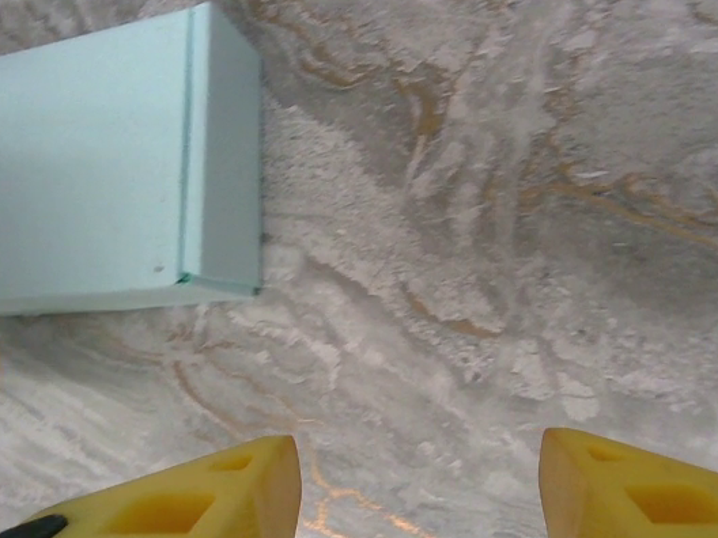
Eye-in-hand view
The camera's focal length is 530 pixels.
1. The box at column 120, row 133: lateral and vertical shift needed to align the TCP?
Shift it 10.7 cm left and 3.1 cm up.
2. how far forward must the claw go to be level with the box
Approx. 12.3 cm.
